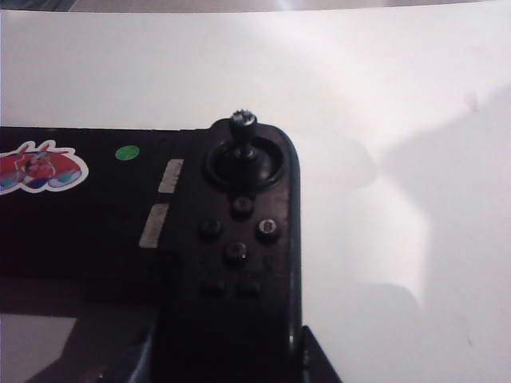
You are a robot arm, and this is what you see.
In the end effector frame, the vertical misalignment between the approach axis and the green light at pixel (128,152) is 1.5 cm up.
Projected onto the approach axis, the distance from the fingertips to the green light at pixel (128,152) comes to 7.8 cm.
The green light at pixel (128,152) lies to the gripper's left.
